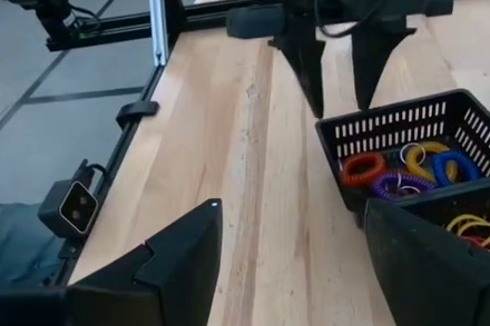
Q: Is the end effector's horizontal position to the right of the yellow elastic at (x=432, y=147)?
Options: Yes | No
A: No
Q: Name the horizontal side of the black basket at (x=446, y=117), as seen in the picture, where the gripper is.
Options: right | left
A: left
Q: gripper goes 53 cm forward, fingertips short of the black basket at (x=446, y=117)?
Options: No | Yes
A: No
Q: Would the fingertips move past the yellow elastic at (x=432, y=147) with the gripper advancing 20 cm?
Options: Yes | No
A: No
